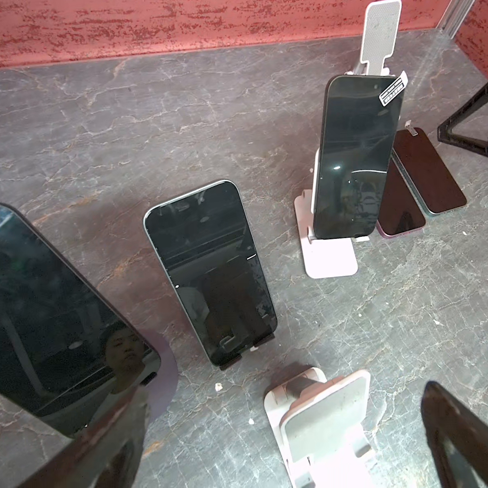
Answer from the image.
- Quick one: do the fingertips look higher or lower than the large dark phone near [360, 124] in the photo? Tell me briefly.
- In the photo, the fingertips appear lower than the large dark phone near [360, 124].
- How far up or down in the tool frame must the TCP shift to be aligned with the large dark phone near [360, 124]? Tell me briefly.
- Shift 2.5 inches up.
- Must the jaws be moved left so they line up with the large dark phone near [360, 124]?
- nope
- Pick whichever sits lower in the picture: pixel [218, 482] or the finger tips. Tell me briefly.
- In the picture, pixel [218, 482] appears lower than the finger tips.
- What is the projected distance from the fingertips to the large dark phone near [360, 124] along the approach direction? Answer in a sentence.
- The forward distance from the fingertips along the gripper's pointing direction to the large dark phone near [360, 124] is 8.0 inches.
